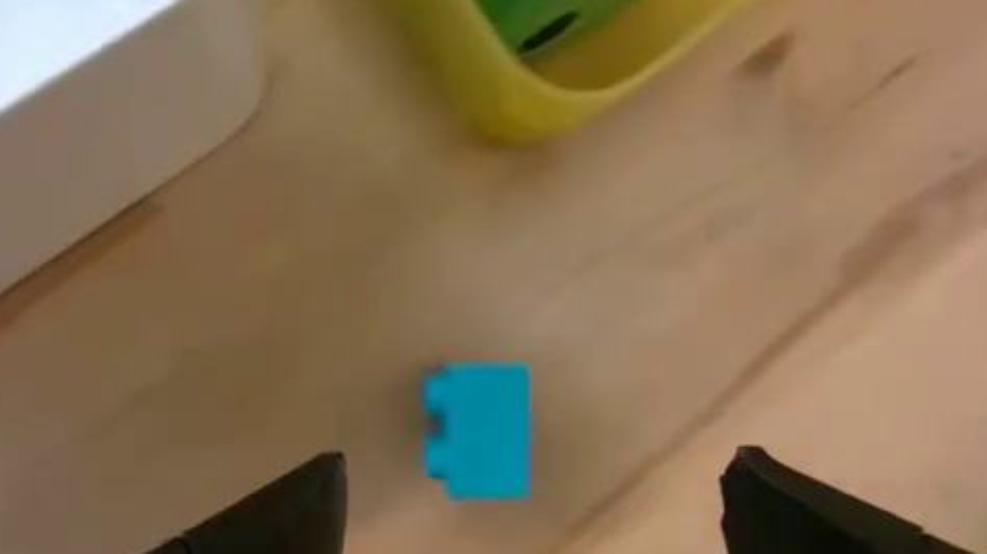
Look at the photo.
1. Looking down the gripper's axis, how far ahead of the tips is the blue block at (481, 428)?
I'd say 4.6 cm.
